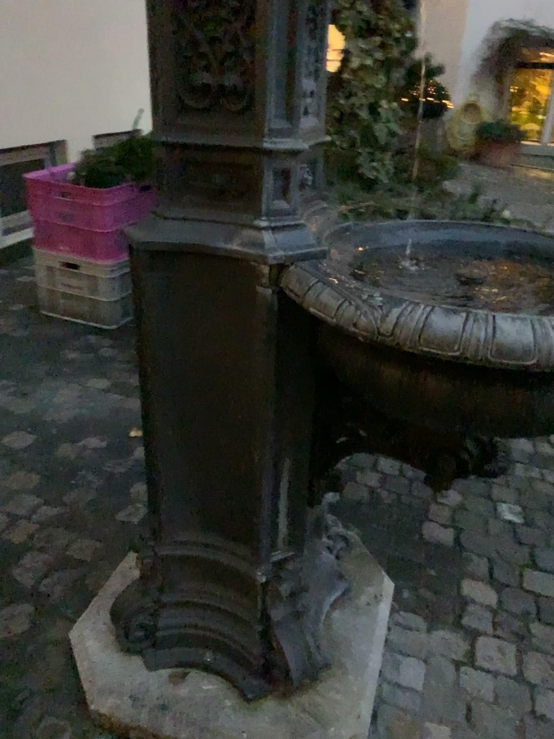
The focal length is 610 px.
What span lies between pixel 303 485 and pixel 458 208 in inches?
63.9

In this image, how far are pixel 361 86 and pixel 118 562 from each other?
2.09 m

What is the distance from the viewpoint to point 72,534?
5.93ft

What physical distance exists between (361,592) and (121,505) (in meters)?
0.84

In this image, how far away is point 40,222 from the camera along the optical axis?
3031 mm

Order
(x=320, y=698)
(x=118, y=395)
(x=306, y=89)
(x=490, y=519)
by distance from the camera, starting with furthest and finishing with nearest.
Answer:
1. (x=118, y=395)
2. (x=490, y=519)
3. (x=320, y=698)
4. (x=306, y=89)

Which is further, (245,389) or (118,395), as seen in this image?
(118,395)

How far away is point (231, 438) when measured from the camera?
1151mm

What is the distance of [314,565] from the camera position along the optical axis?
148 centimetres

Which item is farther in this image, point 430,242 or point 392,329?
point 430,242

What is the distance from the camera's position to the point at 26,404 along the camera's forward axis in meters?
2.43

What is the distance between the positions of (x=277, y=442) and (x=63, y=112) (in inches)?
155

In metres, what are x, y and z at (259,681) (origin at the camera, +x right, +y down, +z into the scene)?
(-0.03, 0.68, 1.30)

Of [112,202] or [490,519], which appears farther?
[112,202]

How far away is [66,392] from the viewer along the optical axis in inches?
100

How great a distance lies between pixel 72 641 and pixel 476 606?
107 cm

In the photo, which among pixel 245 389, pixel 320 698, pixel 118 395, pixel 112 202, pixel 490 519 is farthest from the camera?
pixel 112 202

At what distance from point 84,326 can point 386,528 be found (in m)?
1.90

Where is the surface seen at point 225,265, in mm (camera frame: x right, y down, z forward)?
(-85, -159, 1013)

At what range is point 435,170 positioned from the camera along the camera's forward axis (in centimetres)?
273

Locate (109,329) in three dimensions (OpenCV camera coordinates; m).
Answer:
(-0.84, -0.16, 3.09)

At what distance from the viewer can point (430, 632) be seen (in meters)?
1.59

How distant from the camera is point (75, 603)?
1574 millimetres
